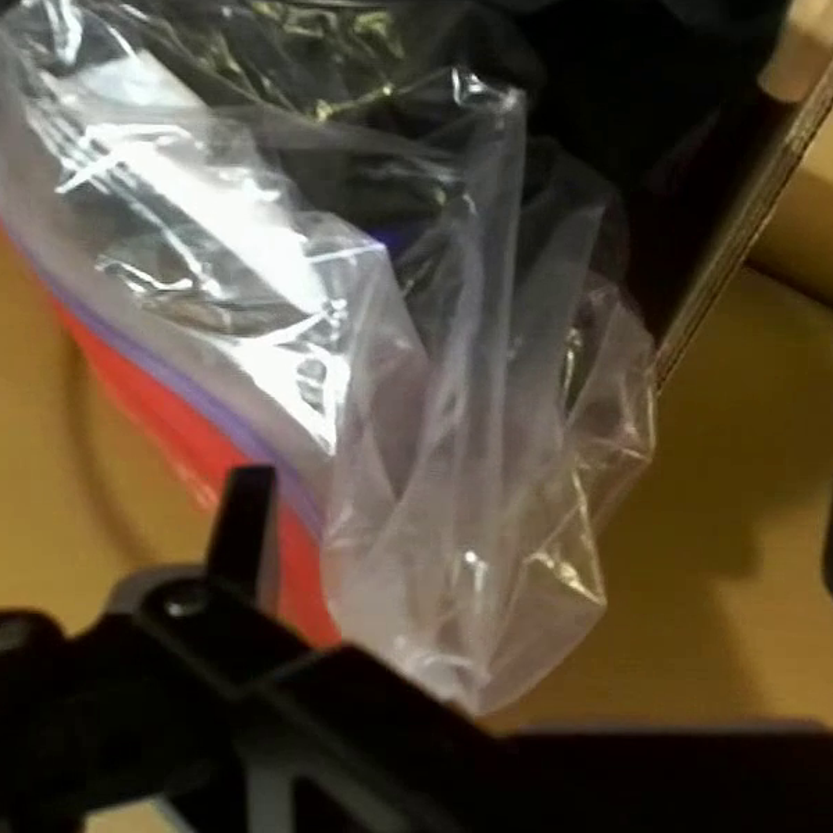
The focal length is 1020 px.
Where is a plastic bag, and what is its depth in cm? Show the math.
Position in the image: (274, 192)
Endpoints: (197, 410), (524, 130)
Size in pixels = √((524 - 197)² + (410 - 130)²) = 430 px
Real size ≈ 12.2 cm
Depth = focal length × real size / size in pixels = 1020 × 12.2 / 430 = 28.9 cm
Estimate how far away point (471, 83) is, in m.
0.298
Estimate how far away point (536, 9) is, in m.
0.301
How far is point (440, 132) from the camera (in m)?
0.291
